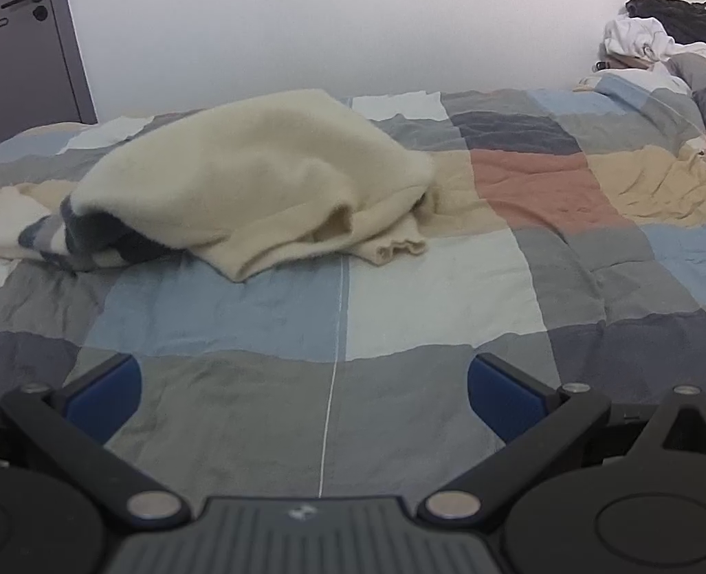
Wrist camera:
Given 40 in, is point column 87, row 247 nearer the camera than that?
Yes

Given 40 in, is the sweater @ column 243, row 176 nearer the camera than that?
Yes

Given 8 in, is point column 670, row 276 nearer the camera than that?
No

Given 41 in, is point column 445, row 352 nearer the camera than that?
Yes

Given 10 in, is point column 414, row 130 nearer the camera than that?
No

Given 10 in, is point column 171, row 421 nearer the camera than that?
No

